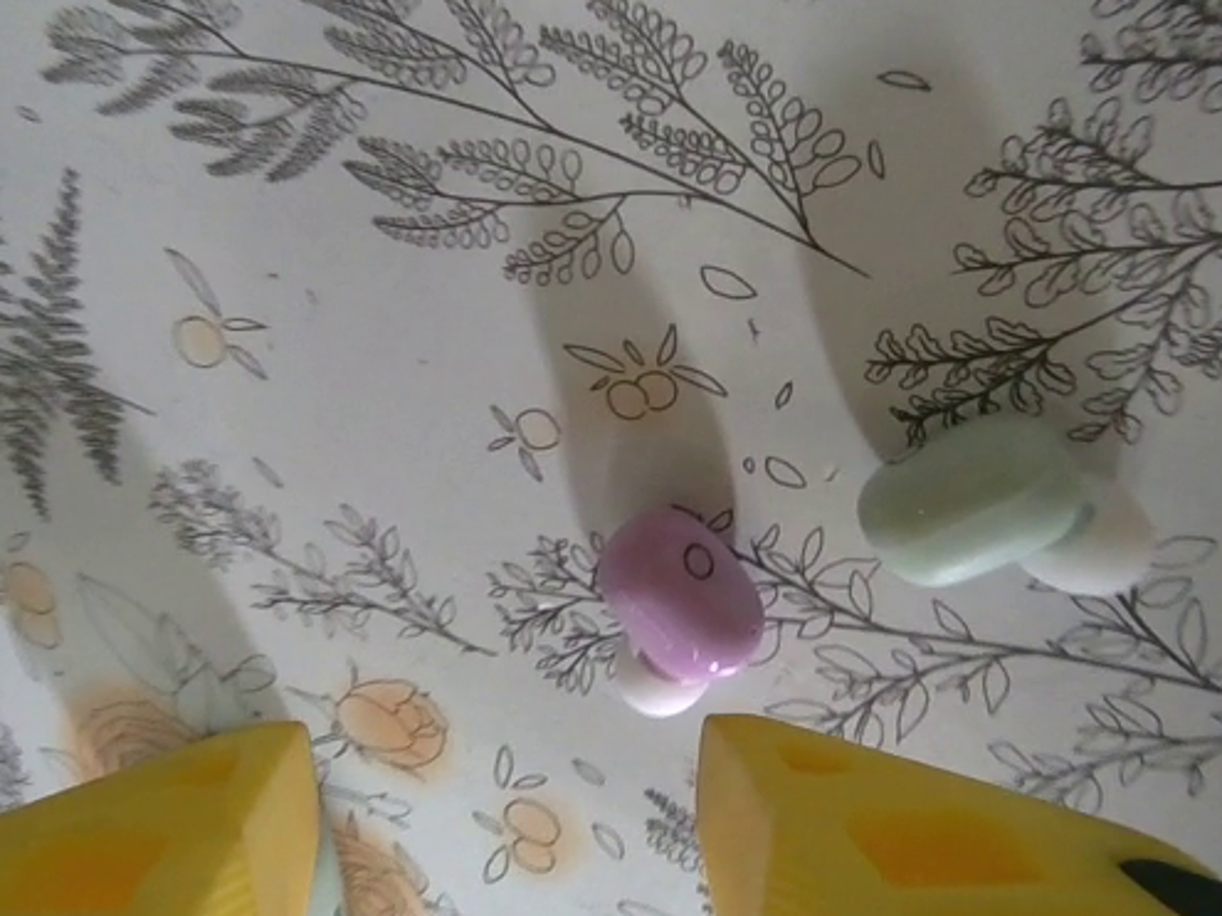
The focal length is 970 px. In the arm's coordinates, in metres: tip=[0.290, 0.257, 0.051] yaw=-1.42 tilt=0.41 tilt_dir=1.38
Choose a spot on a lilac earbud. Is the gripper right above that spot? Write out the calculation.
Lilac earbud: pixel (680, 593)
Spot straight below the gripper: (615, 587)
Gap right in the picture ≈ 0.010 m
Gap up in the picture ≈ 0.008 m
Picture right, in the arm's axes = (cos(yaw), sin(yaw)) = (cos(-1.42), sin(-1.42)) = (0.150, -0.989)
Picture up, in the arm's axes = (-sin(yaw), cos(yaw)) = (0.989, 0.150)
Move = gap right * picture right + gap up * picture up = 0.010 * (0.150, -0.989) + 0.008 * (0.989, 0.150) = (0.009, -0.009) m
Goal = tip + move = (0.290, 0.257) + (0.009, -0.009) = (0.299, 0.248) m
Distance to move = sqrt(0.009^2 + (-0.009)^2) = 0.013 m
Lined up (within 0.02 m)? 0.013 < 0.02, so yes
